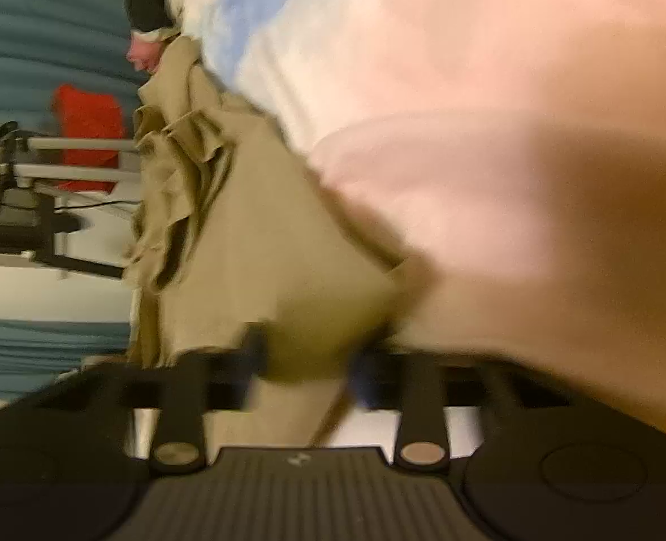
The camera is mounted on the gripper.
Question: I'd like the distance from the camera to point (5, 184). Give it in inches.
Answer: around 30 inches

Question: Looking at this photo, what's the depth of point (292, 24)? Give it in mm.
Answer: around 200 millimeters

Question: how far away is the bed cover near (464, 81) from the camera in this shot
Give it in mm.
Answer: around 109 millimeters

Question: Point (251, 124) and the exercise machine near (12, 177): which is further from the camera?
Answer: the exercise machine near (12, 177)

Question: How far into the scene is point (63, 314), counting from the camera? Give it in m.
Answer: around 1.65 meters

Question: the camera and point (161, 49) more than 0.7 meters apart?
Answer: yep

